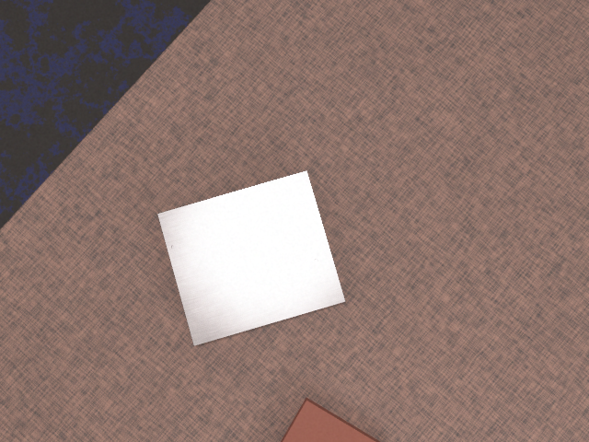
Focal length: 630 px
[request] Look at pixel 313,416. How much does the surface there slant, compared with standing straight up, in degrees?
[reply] about 90°
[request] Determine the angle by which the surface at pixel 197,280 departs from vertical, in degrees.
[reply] about 90°
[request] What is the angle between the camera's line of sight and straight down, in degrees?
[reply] about 4°
